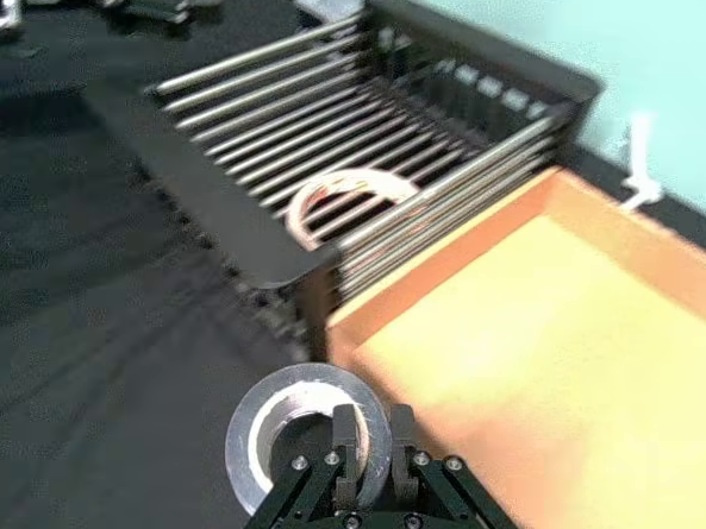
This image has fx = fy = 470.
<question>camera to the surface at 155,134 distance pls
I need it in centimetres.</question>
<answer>26.4 centimetres.</answer>
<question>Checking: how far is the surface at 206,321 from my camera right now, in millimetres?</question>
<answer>283 millimetres.</answer>
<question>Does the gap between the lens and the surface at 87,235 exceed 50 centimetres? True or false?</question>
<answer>False.</answer>
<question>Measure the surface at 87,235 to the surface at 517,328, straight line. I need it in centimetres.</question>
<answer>29.7 centimetres.</answer>
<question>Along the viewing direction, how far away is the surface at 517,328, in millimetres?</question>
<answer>278 millimetres.</answer>
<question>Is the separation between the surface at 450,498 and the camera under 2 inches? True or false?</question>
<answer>False.</answer>
